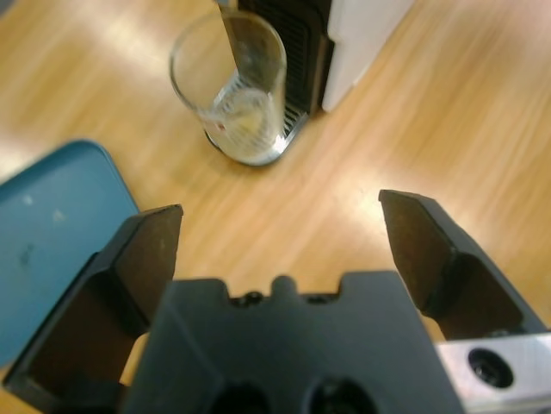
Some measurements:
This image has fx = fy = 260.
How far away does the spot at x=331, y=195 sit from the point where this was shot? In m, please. 0.254 m.
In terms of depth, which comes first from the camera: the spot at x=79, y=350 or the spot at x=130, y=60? The spot at x=79, y=350.
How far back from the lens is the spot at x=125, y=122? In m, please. 0.269 m.
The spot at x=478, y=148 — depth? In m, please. 0.255 m.
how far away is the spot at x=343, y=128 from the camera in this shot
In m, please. 0.262 m.
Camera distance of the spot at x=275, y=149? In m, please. 0.233 m.
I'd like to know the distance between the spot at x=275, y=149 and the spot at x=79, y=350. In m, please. 0.202 m.
